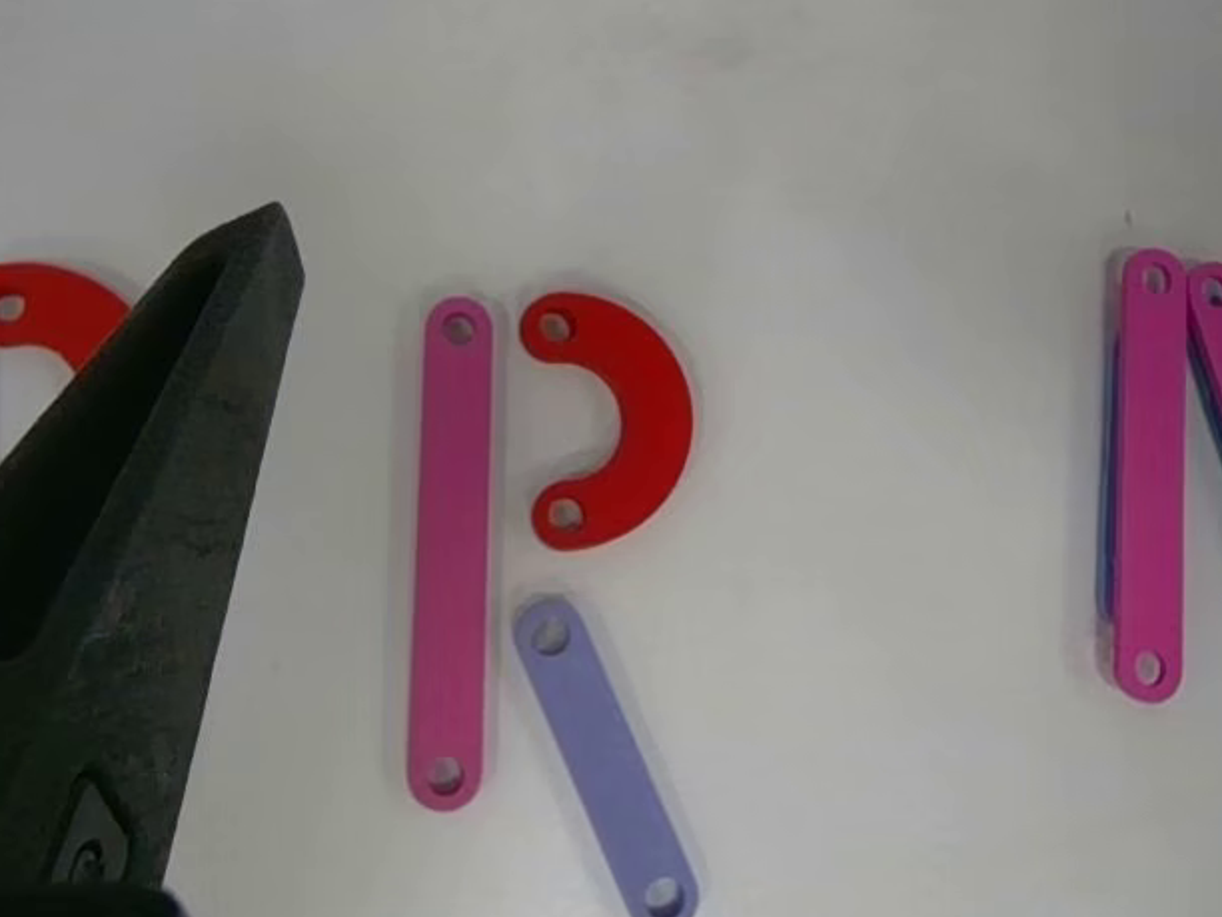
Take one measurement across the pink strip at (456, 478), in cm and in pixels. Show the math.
Physical size ~ 12.9 cm
Edges: (443, 810), (464, 299)
Size in pixels = sqrt((464 - 443)**2 + (810 - 299)**2) = 511 px
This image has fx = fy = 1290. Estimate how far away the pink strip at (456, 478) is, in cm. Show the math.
Depth = focal length * physical size / size in pixels = 1290 * 12.9 / 511 = 32.6 cm
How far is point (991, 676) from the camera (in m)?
0.356
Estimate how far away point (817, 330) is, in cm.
37.0
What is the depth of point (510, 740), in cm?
32.7
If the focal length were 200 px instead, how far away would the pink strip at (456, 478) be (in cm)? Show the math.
Depth = focal length * physical size / size in pixels = 200 * 12.9 / 511 = 5.0 cm
